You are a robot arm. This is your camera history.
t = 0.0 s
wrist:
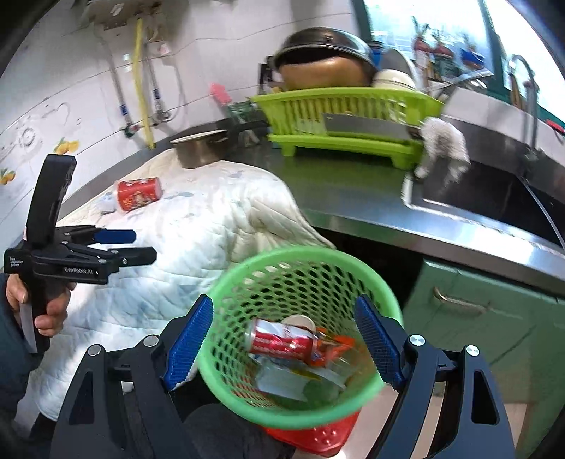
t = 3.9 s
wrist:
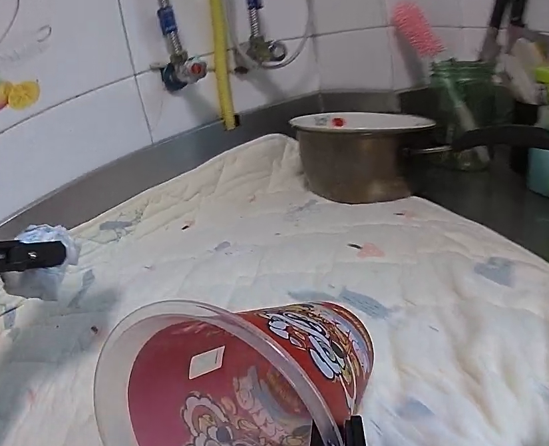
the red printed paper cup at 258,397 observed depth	6 inches
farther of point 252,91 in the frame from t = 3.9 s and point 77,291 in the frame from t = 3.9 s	Point 252,91 in the frame from t = 3.9 s
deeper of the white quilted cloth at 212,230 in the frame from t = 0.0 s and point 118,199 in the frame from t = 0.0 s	Point 118,199 in the frame from t = 0.0 s
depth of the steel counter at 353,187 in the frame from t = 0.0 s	15 inches
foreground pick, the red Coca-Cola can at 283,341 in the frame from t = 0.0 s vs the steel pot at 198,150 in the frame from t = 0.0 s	The red Coca-Cola can
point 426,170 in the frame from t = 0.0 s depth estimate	12 inches
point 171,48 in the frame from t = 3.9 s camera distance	22 inches
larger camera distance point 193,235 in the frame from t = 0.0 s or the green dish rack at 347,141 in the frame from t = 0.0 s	The green dish rack at 347,141 in the frame from t = 0.0 s
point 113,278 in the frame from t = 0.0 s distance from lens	10 inches
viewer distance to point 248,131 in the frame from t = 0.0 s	27 inches
